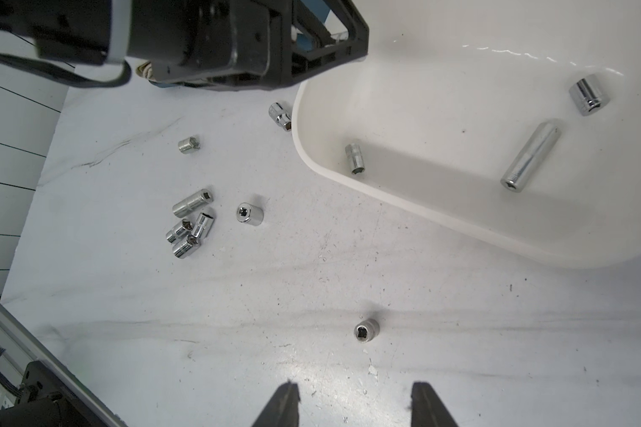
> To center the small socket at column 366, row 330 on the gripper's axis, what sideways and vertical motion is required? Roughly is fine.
1 cm right; 8 cm down.
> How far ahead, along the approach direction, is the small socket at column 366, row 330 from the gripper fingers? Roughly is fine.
11 cm forward.
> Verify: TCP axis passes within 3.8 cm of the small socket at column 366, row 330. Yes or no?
no
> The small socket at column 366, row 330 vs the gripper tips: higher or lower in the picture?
Higher.
